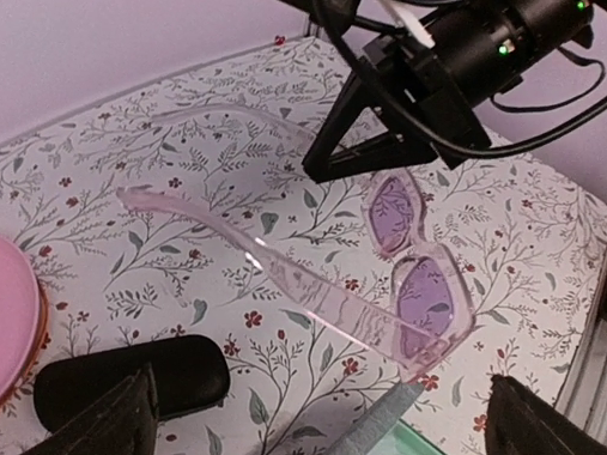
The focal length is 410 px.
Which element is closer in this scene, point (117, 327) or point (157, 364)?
point (157, 364)

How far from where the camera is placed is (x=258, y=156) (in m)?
0.52

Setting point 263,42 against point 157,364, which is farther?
point 263,42

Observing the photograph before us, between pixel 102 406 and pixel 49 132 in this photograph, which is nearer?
pixel 102 406

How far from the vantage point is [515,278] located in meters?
0.43

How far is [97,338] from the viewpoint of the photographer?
0.32 meters

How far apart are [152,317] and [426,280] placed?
0.26m

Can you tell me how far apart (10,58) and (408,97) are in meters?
0.54

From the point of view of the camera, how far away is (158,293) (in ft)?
1.20

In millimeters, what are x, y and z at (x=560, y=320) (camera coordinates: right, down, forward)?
(290, 110, 393)

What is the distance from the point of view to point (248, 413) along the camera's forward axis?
0.992ft

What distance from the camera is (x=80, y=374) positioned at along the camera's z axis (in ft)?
0.88

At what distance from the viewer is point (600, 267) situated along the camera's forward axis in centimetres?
45.5

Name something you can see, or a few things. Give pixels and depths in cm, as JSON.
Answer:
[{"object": "sunglasses", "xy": [420, 297], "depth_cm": 17.7}]

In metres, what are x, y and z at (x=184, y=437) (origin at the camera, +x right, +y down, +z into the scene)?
(-0.092, 0.164, 0.281)

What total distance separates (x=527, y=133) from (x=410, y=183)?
56.4 cm

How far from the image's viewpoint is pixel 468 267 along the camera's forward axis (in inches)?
17.05

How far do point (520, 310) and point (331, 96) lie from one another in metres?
0.44
